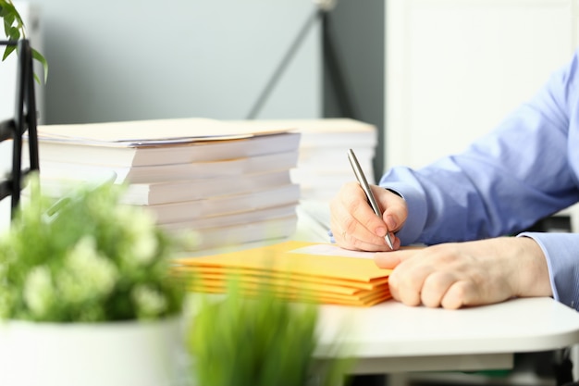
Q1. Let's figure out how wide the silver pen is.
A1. ~0.01 m.

